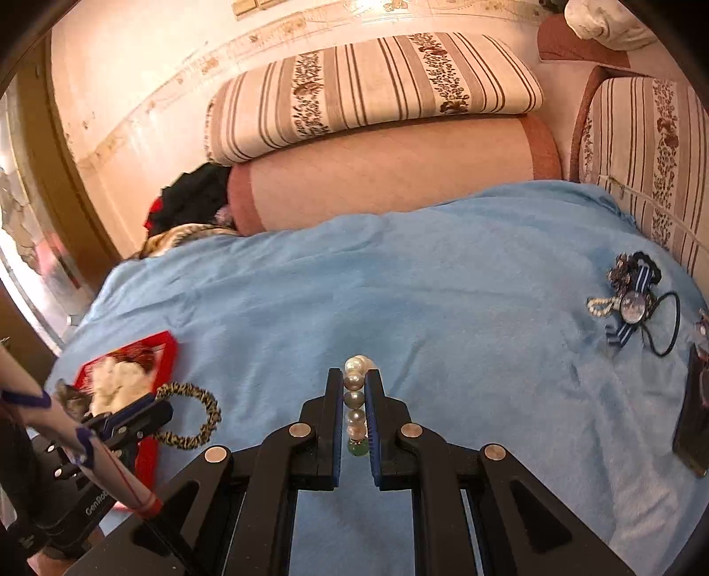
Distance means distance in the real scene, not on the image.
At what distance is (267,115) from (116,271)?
659mm

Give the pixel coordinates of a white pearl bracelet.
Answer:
(354, 398)

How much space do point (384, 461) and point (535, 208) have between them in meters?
0.498

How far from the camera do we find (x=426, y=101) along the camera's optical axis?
37.7 cm

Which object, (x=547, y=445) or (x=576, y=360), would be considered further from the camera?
(x=576, y=360)

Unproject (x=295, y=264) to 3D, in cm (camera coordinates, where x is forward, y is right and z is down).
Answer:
(41.5, -8.5, -6.6)

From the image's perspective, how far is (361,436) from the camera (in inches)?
4.50

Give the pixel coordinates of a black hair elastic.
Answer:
(677, 319)

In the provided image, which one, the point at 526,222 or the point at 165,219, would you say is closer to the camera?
the point at 526,222

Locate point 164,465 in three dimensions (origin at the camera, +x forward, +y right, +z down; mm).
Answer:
(206, -201, 173)

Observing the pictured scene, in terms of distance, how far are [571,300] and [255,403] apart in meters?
0.368

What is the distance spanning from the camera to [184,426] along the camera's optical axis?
0.244 metres

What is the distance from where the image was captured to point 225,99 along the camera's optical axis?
1.535 ft

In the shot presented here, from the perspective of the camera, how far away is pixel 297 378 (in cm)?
26.8

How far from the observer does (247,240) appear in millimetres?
573

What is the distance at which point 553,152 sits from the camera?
41.4cm

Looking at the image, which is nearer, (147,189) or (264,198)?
(264,198)

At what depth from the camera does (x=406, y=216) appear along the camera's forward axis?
18.52 inches

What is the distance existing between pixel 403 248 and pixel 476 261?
0.357 ft
